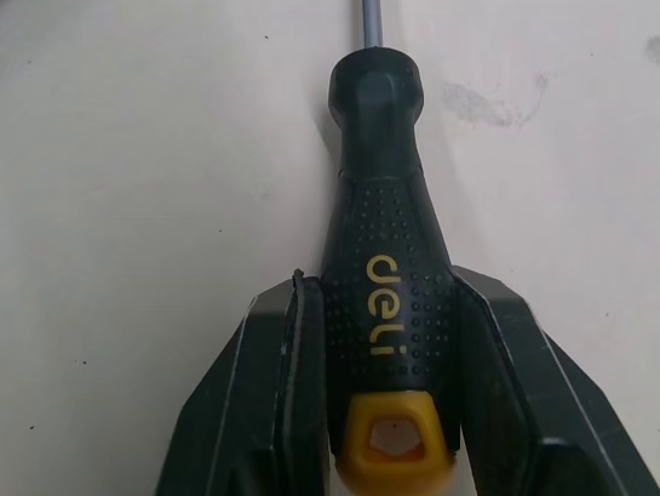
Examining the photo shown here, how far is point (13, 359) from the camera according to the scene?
9.7 cm

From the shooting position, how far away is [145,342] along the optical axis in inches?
3.81

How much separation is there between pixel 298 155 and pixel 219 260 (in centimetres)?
2.9

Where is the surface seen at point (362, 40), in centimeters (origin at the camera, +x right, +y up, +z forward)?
(0.8, 5.1, 11.5)

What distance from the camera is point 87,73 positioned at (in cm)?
11.8

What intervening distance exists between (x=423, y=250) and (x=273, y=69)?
0.063 meters

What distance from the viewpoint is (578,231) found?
101 millimetres

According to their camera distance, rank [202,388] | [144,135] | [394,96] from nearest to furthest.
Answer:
[202,388] < [394,96] < [144,135]

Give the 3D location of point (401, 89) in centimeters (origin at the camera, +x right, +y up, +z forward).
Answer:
(1.4, 3.1, 9.2)

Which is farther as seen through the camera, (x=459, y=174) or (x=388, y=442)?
(x=459, y=174)

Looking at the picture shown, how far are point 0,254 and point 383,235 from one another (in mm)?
83

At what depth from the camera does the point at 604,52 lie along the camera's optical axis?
0.373 feet

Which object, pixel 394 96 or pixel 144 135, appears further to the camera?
pixel 144 135

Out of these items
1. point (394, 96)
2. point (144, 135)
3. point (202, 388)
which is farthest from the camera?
point (144, 135)

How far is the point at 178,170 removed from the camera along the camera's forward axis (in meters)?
0.109

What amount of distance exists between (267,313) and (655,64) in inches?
4.39

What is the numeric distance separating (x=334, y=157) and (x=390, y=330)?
0.046m

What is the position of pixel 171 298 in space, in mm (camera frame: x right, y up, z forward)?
(-33, -10, 100)

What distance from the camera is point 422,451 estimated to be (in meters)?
0.074

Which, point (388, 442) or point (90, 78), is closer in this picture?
point (388, 442)

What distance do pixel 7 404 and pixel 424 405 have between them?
0.080 metres

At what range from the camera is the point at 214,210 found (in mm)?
105

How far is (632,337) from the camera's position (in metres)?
0.093
